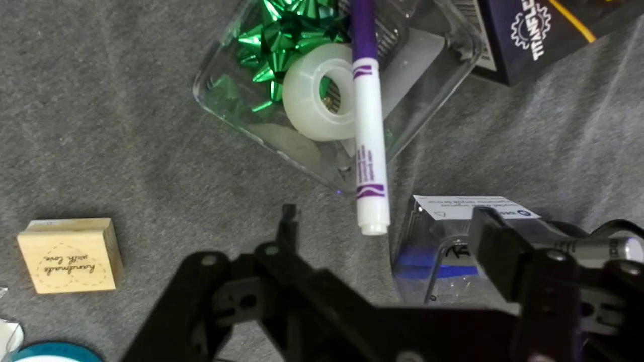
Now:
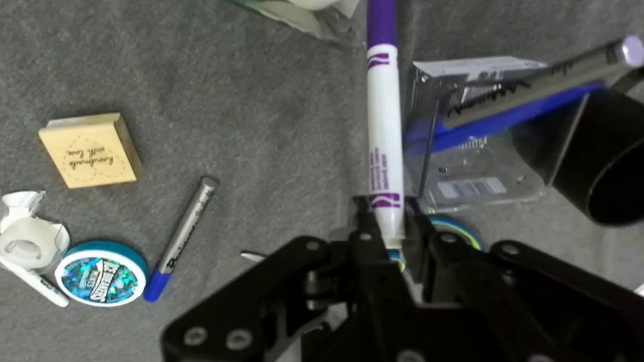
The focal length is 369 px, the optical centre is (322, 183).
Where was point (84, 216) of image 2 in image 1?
[46, 316]
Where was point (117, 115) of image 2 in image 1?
[108, 221]
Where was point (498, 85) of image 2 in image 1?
hidden
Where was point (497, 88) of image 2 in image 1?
hidden
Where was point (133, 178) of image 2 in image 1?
[112, 286]
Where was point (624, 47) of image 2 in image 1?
[626, 247]
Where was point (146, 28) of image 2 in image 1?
[155, 142]
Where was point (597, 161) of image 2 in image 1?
hidden
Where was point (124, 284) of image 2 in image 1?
out of view
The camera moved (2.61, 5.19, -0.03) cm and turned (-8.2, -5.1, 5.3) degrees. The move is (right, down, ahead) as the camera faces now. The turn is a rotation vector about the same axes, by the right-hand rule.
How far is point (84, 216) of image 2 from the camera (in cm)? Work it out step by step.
Same point in image 1: (46, 316)
Lens distortion: small
Without the rotation = (46, 316) rotated by (8.2, 5.1, -5.3) degrees = (114, 274)
Disparity in y = 274 - 216 = 58 px
Pixels from centre = 274 - 183 = 91 px
Depth = (focal length * move down - pixels from centre * move ahead) / disparity = (369 * 5.19 - 91 * (-0.03)) / 58 = (1915.11 - (-2.73)) / 58 = 1917.84 / 58 = 33.1 cm
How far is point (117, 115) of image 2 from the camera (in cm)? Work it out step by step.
Same point in image 1: (108, 221)
Lens distortion: small
Without the rotation = (108, 221) rotated by (8.2, 5.1, -5.3) degrees = (153, 185)
Disparity in y = 185 - 115 = 70 px
Pixels from centre = 185 - 183 = 2 px
Depth = (focal length * move down - pixels from centre * move ahead) / disparity = (369 * 5.19 - 2 * (-0.03)) / 70 = (1915.11 - (-0.06)) / 70 = 1915.17 / 70 = 27.4 cm
